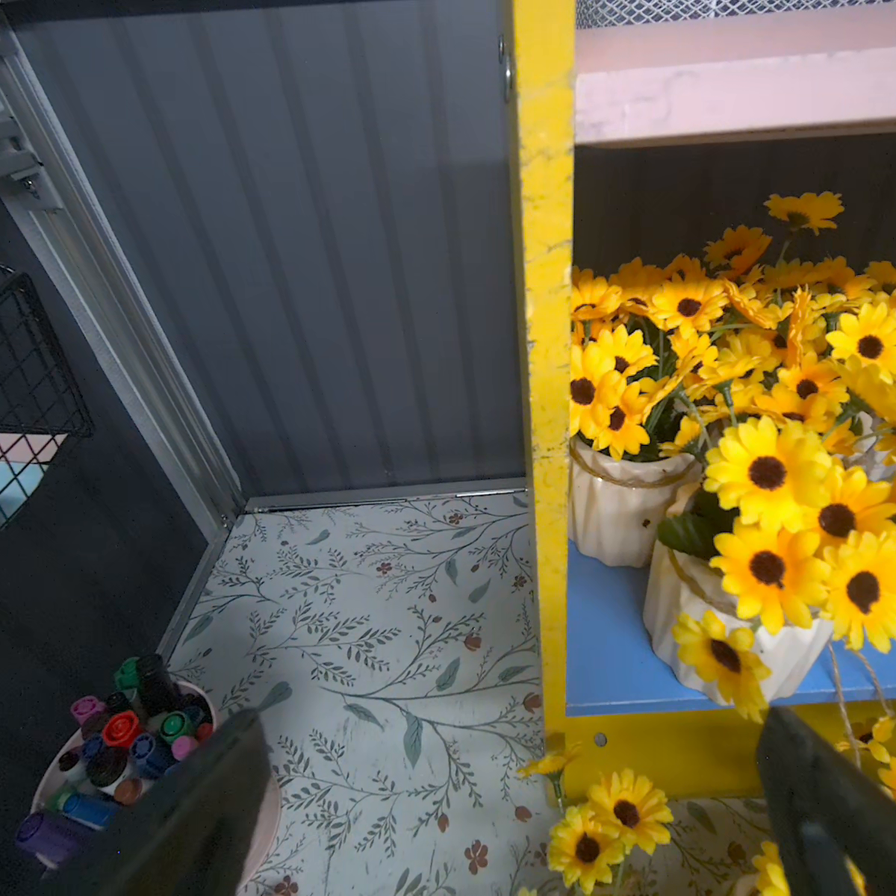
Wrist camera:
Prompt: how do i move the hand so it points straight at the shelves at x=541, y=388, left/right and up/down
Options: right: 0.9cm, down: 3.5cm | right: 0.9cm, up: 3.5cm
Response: right: 0.9cm, up: 3.5cm

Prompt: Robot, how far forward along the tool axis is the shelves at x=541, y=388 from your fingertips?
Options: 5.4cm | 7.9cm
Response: 7.9cm

